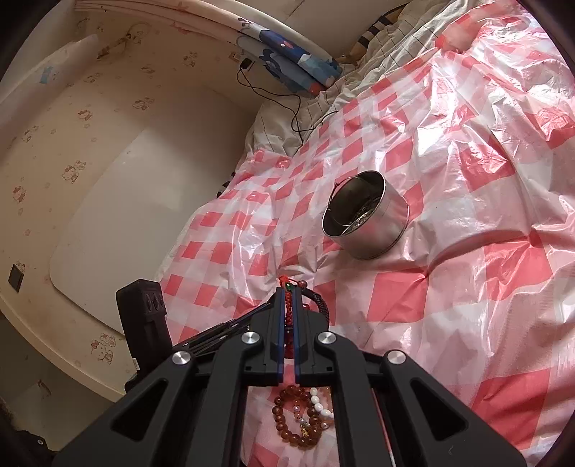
distance from camera to the point at (387, 89)	40.0 centimetres.
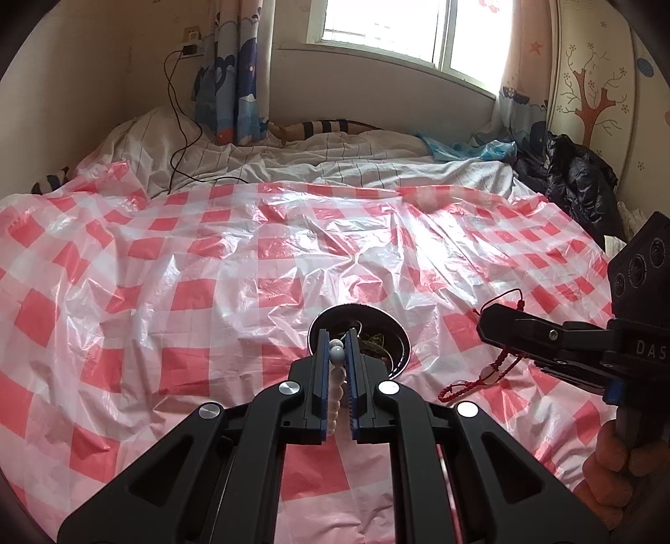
distance from camera to the point at (448, 218)	54.5 centimetres.
